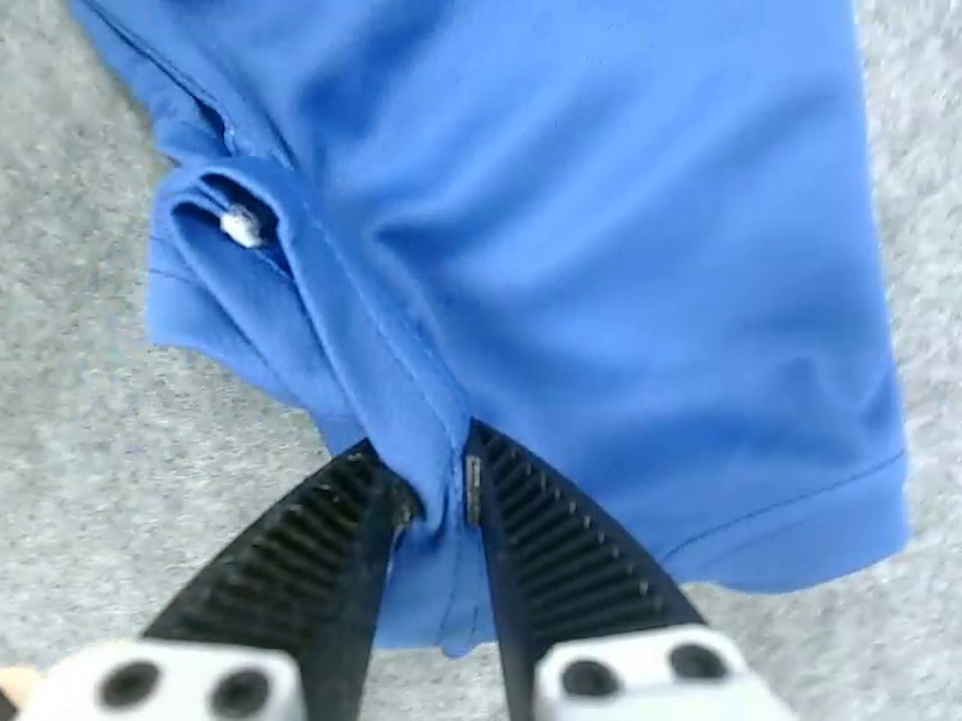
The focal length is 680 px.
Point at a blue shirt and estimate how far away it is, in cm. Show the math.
Location: (573, 224)
Endpoints: (155, 339), (877, 253)
Size in the image = sqrt((877 - 155)**2 + (339 - 253)**2) = 727 px
Real size ~ 15.7 cm
Distance from the camera = focal length * real size / size in the image = 680 * 15.7 / 727 = 14.7 cm
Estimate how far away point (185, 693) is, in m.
0.07
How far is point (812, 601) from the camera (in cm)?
21.3
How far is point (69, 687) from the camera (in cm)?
7.0
